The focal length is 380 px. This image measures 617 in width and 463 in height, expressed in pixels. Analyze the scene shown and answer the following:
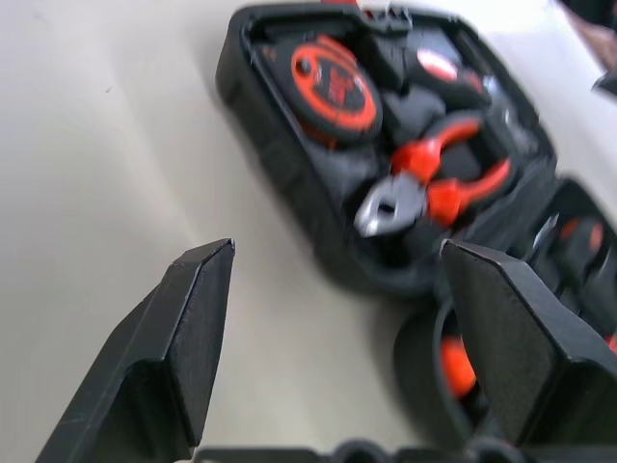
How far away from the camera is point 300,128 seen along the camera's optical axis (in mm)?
152

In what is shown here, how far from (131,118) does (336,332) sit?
4.54 inches

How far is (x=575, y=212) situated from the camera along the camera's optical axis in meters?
0.245

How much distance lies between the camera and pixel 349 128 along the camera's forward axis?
164 mm

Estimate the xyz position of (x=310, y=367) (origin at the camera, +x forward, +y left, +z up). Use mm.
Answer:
(138, -1, -49)

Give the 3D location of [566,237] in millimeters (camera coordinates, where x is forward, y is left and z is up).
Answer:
(226, -156, -3)

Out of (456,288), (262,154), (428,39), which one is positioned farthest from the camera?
(428,39)

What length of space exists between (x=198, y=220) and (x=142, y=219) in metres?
0.019

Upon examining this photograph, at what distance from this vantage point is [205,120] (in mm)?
161

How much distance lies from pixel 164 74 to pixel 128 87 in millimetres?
17

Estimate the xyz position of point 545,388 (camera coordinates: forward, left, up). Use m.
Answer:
(0.062, -0.039, -0.026)

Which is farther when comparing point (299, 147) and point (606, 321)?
point (606, 321)

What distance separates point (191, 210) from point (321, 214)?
0.049m

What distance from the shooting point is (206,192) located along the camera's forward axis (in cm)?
14.7

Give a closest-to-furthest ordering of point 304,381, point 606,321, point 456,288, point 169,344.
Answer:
1. point 169,344
2. point 456,288
3. point 304,381
4. point 606,321

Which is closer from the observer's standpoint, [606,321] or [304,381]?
[304,381]

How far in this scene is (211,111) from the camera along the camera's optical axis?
0.538 feet

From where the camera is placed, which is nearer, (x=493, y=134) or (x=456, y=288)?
(x=456, y=288)

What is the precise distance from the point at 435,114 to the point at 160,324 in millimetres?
196

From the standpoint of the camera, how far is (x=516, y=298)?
2.73 inches

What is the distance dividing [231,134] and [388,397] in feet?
0.416

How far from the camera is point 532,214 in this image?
0.213 m

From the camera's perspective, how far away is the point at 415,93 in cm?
21.1
